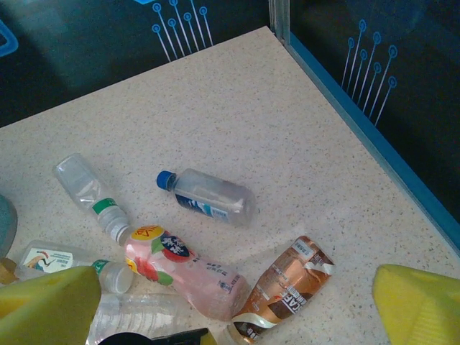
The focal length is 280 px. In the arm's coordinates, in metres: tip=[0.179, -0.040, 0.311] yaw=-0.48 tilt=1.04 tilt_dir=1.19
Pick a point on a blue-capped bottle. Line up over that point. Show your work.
Blue-capped bottle: at (227, 201)
Where the gripper would land: (278, 335)
Offset right in the image ~ -0.052 m
Offset up in the image ~ 0.161 m
Image right, in the arm's axes = (cos(yaw), sin(yaw)) = (cos(-0.48), sin(-0.48)) = (0.887, -0.462)
Image up, in the arm's axes = (-sin(yaw), cos(yaw)) = (0.462, 0.887)
Move = offset right * image right + offset up * image up = -0.052 * (0.887, -0.462) + 0.161 * (0.462, 0.887) = (0.028, 0.167) m
Target = tip + move = (0.179, -0.040) + (0.028, 0.167) = (0.207, 0.127) m
Distance to move = sqrt(0.028**2 + 0.167**2) = 0.169 m
Lined up already (within 0.02 m)? 0.169 >= 0.02, so no
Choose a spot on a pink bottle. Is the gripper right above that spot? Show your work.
Pink bottle: at (159, 256)
Where the gripper would land: (278, 335)
Offset right in the image ~ -0.140 m
Offset up in the image ~ 0.086 m
Image right, in the arm's axes = (cos(yaw), sin(yaw)) = (cos(-0.48), sin(-0.48)) = (0.887, -0.462)
Image up, in the arm's axes = (-sin(yaw), cos(yaw)) = (0.462, 0.887)
Move = offset right * image right + offset up * image up = -0.140 * (0.887, -0.462) + 0.086 * (0.462, 0.887) = (-0.084, 0.141) m
Target = tip + move = (0.179, -0.040) + (-0.084, 0.141) = (0.095, 0.101) m
Distance to move = sqrt((-0.084)**2 + 0.141**2) = 0.164 m
Lined up (within 0.02 m)? 0.164 >= 0.02, so no
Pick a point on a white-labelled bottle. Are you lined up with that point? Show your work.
White-labelled bottle: at (47, 256)
Where the gripper would land: (278, 335)
Offset right in the image ~ -0.311 m
Offset up in the image ~ 0.097 m
Image right, in the arm's axes = (cos(yaw), sin(yaw)) = (cos(-0.48), sin(-0.48)) = (0.887, -0.462)
Image up, in the arm's axes = (-sin(yaw), cos(yaw)) = (0.462, 0.887)
Move = offset right * image right + offset up * image up = -0.311 * (0.887, -0.462) + 0.097 * (0.462, 0.887) = (-0.231, 0.230) m
Target = tip + move = (0.179, -0.040) + (-0.231, 0.230) = (-0.052, 0.190) m
Distance to move = sqrt((-0.231)**2 + 0.230**2) = 0.326 m
Lined up (within 0.02 m)? 0.326 >= 0.02, so no
